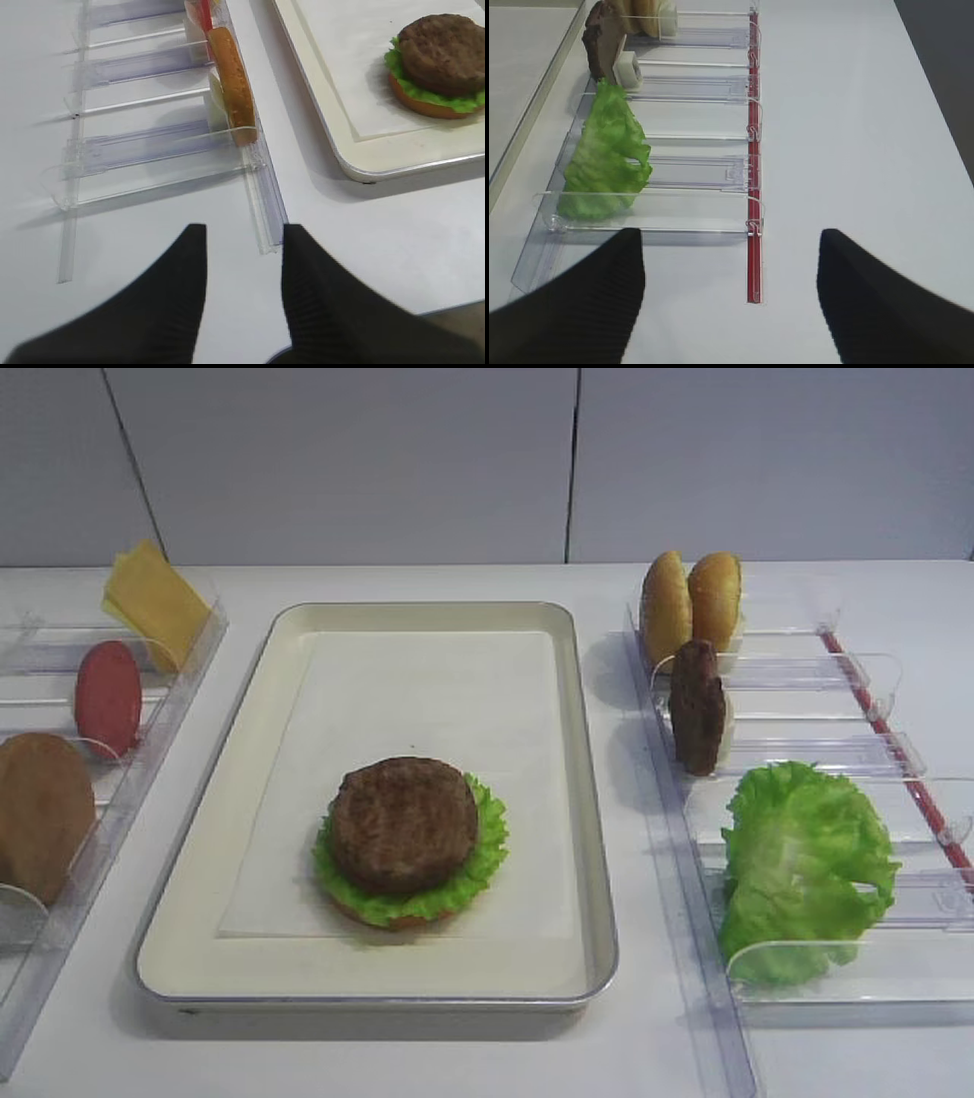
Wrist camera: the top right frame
Please report the distance between the lens and the red strip @ [753, 152]. Tell me briefly.

Somewhere near 36.6 centimeters.

How much farther than the lettuce @ [606, 162] is point [515, 32] from the camera? Tell me briefly.

The gap is 18.5 centimeters.

Tell me the distance from the camera to point [625, 209]. Tell me briefly.

Roughly 30.7 centimeters.

Point [614, 216] vs point [564, 307]: how much deeper into the scene is the first? Tell me briefly.

Something like 24.4 centimeters.

does point [656, 162] sit closer to the lens than point [621, 167] does
Reply YES or NO.

NO.

